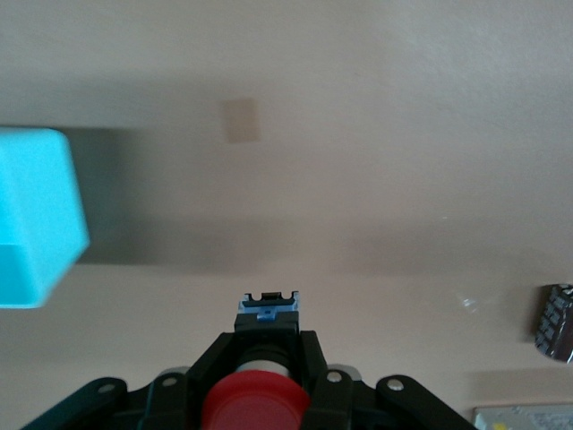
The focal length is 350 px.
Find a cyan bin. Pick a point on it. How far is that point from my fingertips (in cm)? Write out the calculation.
Where the fingertips would meet: at (267, 350), depth ≈ 16.4 cm
Cyan bin: at (36, 215), depth ≈ 21.2 cm
Ahead = object depth − fingertip depth = 21.2 − 16.4 = 4.8 cm
Right of the fingertips ≈ -14.5 cm
Down from the fingertips ≈ -6.4 cm
Distance = √(ahead² + right² + down²) = √(4.8² + (-14.5)² + (-6.4)²) = 16.6 cm
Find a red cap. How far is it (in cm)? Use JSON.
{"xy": [259, 408], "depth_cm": 9.3}
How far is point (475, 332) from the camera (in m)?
0.320
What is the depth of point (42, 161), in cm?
21.8
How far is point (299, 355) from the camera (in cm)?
13.9
